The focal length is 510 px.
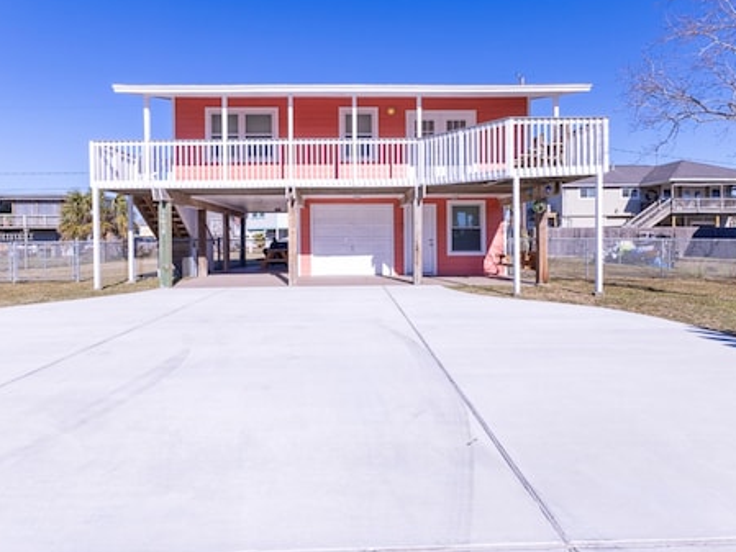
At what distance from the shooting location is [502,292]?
12.2 m

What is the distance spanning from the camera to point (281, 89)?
13741 millimetres

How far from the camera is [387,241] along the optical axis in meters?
16.7

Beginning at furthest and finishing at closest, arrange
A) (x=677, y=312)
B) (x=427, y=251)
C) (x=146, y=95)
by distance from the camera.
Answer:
(x=427, y=251) → (x=146, y=95) → (x=677, y=312)

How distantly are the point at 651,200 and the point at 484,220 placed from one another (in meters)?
32.1

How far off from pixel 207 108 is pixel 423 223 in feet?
25.4

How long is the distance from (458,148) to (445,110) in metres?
3.39

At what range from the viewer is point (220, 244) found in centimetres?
2393

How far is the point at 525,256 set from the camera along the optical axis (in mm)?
17887

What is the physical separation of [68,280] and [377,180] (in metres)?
11.0

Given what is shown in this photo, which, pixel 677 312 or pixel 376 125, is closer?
pixel 677 312

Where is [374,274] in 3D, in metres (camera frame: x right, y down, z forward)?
(0.20, -0.08, 16.54)

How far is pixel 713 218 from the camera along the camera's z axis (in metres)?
39.2

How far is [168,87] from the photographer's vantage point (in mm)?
13777

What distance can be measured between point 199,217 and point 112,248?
26.7 feet

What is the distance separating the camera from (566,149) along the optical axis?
39.4ft

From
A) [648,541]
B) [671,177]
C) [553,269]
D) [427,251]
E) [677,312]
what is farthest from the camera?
[671,177]

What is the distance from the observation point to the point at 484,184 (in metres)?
13.3

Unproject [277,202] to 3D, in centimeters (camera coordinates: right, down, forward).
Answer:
(-322, -265, 1789)

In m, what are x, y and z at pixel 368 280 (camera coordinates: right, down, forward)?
(-0.01, 0.12, 14.80)

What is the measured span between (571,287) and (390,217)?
19.5 ft

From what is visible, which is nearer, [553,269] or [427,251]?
[427,251]

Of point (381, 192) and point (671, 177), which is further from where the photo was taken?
point (671, 177)
